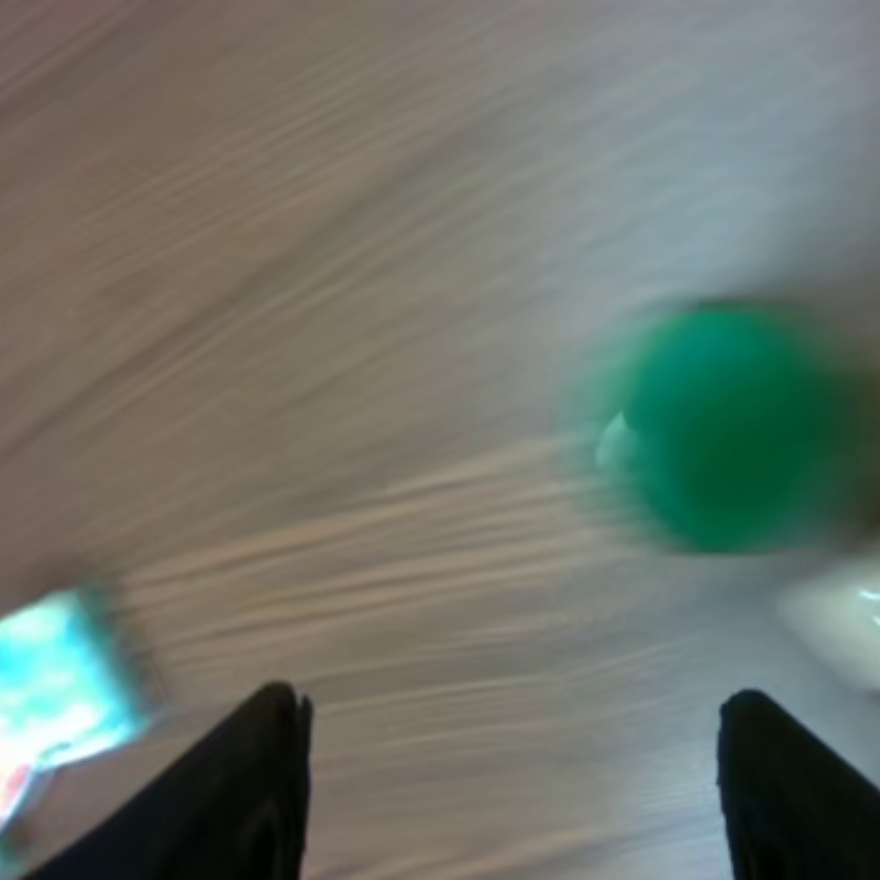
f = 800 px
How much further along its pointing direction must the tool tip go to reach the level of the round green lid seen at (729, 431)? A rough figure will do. 0.12m
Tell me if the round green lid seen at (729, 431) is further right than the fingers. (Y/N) Y
